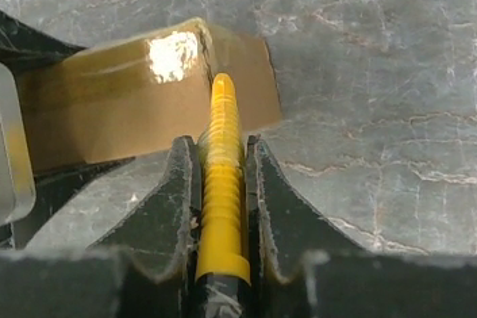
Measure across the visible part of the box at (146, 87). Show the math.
Real span ≈ 5.0 cm
Opposite edges: (136, 38), (159, 149)
Span in pixels = √((159 − 136)² + (149 − 38)²) = 113 px
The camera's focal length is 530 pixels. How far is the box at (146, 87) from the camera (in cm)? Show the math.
Distance = focal length × real span ÷ span in pixels = 530 × 5.0 ÷ 113 = 23.5 cm
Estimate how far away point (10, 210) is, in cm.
12.8
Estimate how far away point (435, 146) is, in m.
0.275
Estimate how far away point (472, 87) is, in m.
0.272
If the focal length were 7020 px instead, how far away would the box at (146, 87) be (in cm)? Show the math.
Distance = focal length × real span ÷ span in pixels = 7020 × 5.0 ÷ 113 = 310.6 cm
